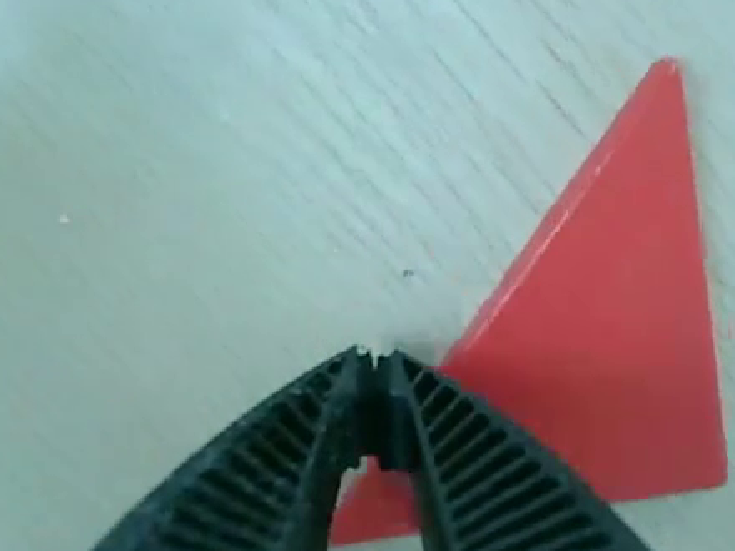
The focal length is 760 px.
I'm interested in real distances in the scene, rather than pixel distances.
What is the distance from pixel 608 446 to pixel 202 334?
72mm

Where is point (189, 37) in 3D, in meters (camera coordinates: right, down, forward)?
(-0.027, -0.036, 0.117)

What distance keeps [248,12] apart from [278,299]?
0.046 meters

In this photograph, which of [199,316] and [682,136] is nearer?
[682,136]

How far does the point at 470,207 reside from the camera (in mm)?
121

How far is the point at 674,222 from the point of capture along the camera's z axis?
0.380 feet

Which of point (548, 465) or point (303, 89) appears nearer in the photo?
point (548, 465)

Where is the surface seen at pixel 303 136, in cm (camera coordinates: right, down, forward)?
(-1.0, -2.2, 12.1)

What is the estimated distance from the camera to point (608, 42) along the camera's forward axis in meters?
0.112

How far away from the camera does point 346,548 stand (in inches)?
5.68

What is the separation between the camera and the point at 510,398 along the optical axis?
0.127 metres

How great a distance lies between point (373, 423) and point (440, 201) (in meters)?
0.037

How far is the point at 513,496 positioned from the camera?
0.303 ft

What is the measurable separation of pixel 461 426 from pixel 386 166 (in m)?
0.043

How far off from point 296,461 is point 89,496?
60 millimetres

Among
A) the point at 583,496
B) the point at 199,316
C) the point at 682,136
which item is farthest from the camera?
the point at 199,316

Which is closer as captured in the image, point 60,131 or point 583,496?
point 583,496

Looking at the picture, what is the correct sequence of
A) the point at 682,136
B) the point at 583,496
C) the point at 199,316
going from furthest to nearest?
1. the point at 199,316
2. the point at 682,136
3. the point at 583,496

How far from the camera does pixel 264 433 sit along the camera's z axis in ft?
0.351

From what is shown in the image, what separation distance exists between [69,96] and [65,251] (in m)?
0.026

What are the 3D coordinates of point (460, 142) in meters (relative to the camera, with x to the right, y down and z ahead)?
(0.015, -0.021, 0.118)

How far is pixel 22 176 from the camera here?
12.8 cm

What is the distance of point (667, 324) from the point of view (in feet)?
0.395
